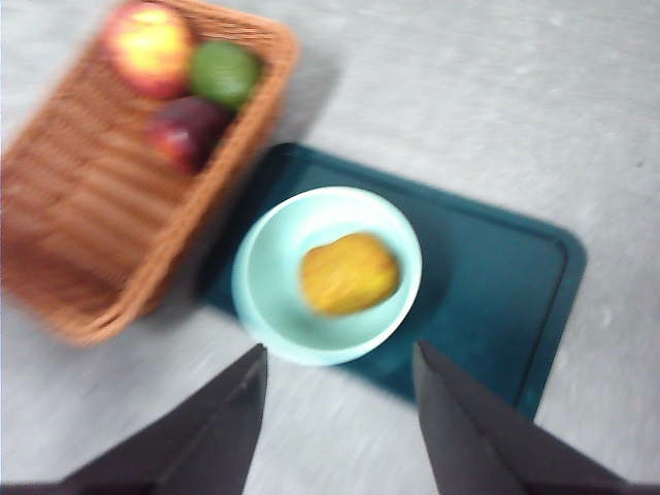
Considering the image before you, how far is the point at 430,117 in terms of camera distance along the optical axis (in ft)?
1.306

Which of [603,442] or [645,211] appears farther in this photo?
[645,211]

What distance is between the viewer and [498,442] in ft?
0.247

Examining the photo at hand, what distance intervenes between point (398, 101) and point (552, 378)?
254mm

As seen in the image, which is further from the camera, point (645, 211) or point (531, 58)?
point (531, 58)

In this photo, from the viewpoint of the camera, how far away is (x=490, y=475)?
0.075m

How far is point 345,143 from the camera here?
1.324 feet

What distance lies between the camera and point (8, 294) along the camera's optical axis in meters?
0.336

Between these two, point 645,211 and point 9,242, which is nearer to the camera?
point 645,211

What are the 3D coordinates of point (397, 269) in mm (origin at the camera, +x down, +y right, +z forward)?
(16, 40, 314)

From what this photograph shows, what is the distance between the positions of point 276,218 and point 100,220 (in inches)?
7.30

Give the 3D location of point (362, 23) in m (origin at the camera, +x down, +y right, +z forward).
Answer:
(-0.215, 0.023, 0.449)

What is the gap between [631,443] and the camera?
28.7 centimetres

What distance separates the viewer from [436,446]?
101 mm

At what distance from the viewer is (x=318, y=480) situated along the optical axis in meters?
0.313

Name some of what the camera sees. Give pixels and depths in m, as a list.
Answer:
- basket (113,206): 0.411 m
- golden oval fruit (225,74): 0.370 m

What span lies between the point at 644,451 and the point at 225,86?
1.266 ft

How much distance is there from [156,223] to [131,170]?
0.063 m
